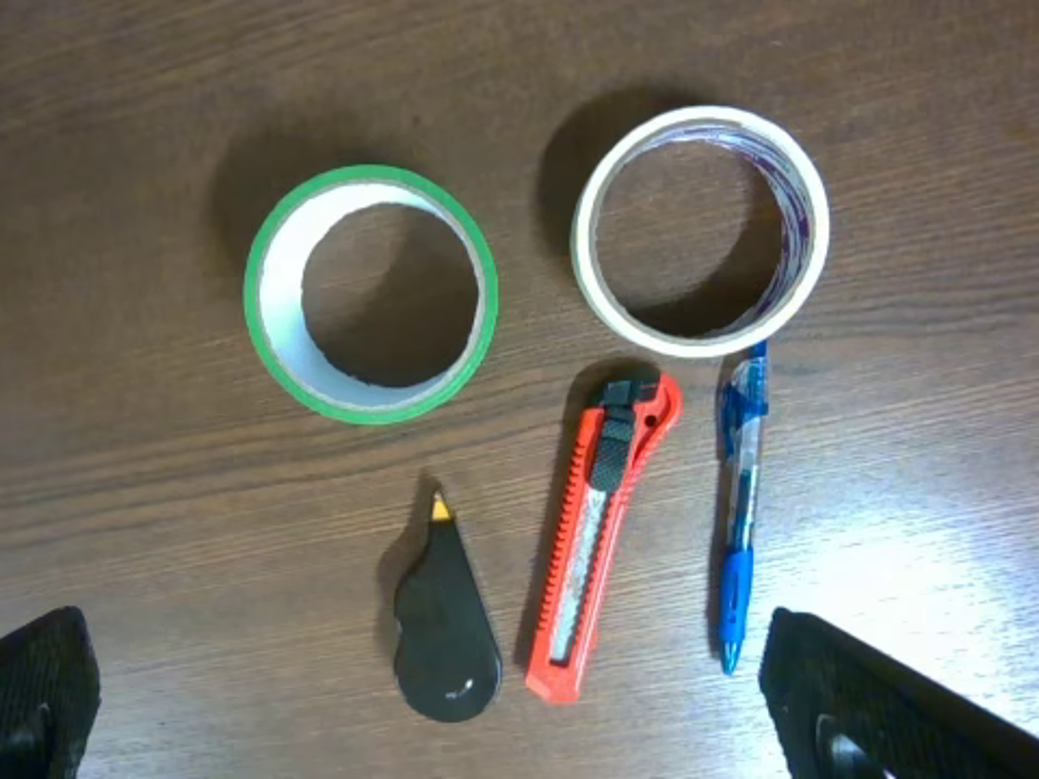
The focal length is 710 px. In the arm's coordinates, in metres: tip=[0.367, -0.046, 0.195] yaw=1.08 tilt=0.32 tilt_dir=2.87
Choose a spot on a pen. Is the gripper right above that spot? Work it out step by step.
Pen: at (747, 390)
Spot straight below the gripper: (473, 414)
Gap right in the picture ≈ 0.110 m
Gap up in the picture ≈ 0.013 m
Picture right, in the arm's axes = (cos(yaw), sin(yaw)) = (cos(1.08), sin(1.08)) = (0.471, 0.882)
Picture up, in the arm's axes = (-sin(yaw), cos(yaw)) = (-0.882, 0.471)
Move = gap right × picture right + gap up × picture up = 0.110 × (0.471, 0.882) + 0.013 × (-0.882, 0.471) = (0.040, 0.103) m
Target = tip + move = (0.367, -0.046) + (0.040, 0.103) = (0.407, 0.057) m
Length of the move = √(0.040² + 0.103²) = 0.110 m
Lined up (within 0.02 m)? 0.110 ≥ 0.02, so no
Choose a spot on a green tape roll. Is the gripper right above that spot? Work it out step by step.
Green tape roll: at (351, 187)
Spot straight below the gripper: (473, 414)
Gap right in the picture ≈ -0.042 m
Gap up in the picture ≈ 0.087 m
Picture right, in the arm's axes = (cos(yaw), sin(yaw)) = (cos(1.08), sin(1.08)) = (0.471, 0.882)
Picture up, in the arm's axes = (-sin(yaw), cos(yaw)) = (-0.882, 0.471)
Move = gap right × picture right + gap up × picture up = -0.042 × (0.471, 0.882) + 0.087 × (-0.882, 0.471) = (-0.097, 0.004) m
Target = tip + move = (0.367, -0.046) + (-0.097, 0.004) = (0.270, -0.042) m
Length of the move = √((-0.097)² + 0.004²) = 0.097 m
Lined up (within 0.02 m)? 0.097 ≥ 0.02, so no
